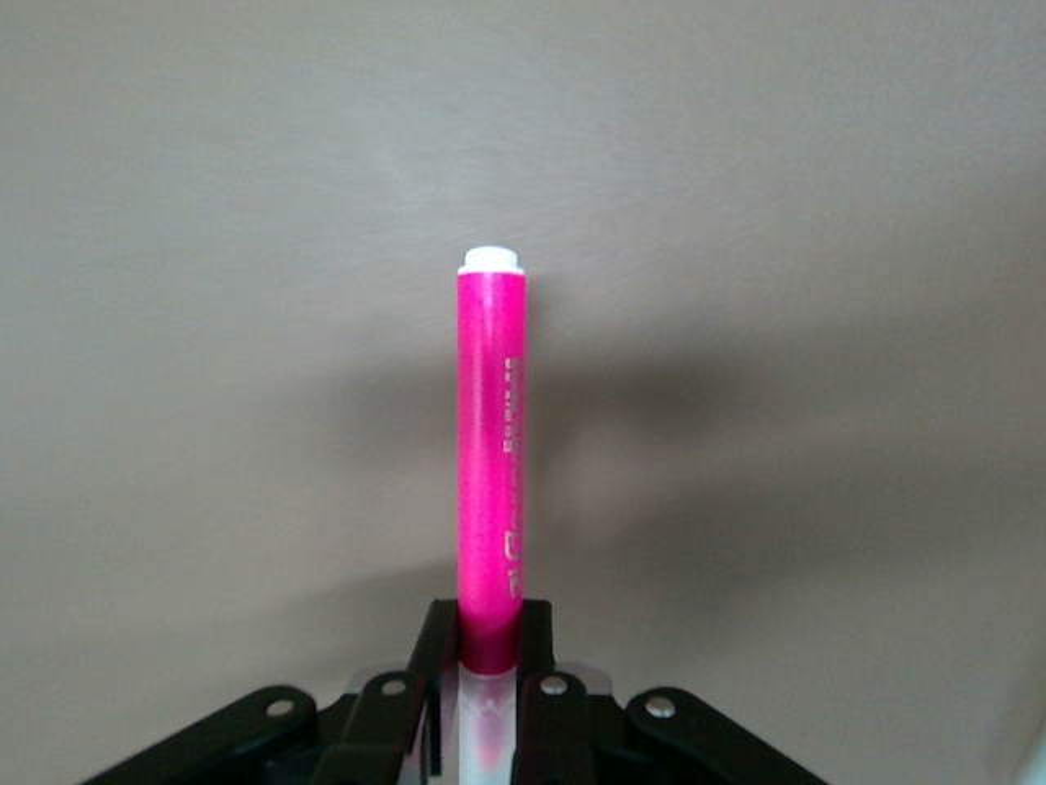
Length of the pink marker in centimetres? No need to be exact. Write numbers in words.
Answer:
Nine centimetres
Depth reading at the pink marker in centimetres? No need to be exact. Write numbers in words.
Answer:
Twelve centimetres
